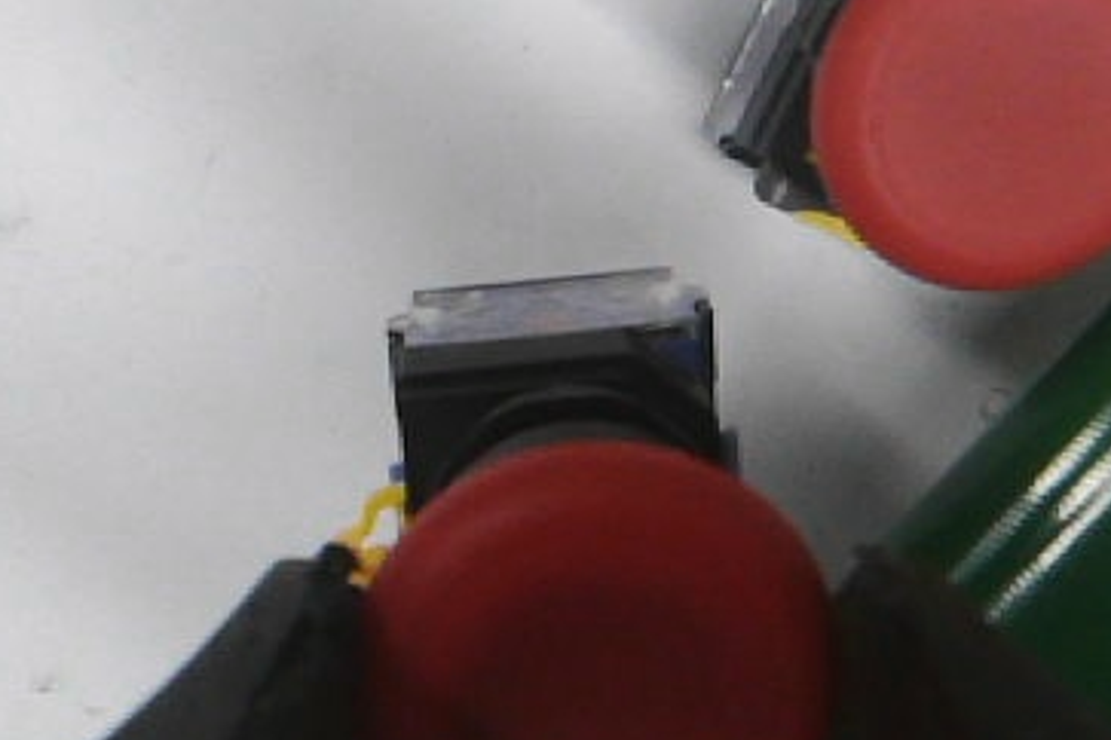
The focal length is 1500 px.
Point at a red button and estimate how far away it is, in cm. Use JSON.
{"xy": [601, 619], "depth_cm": 11.8}
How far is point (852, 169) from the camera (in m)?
0.155
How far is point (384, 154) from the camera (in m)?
0.225
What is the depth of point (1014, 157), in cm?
15.4
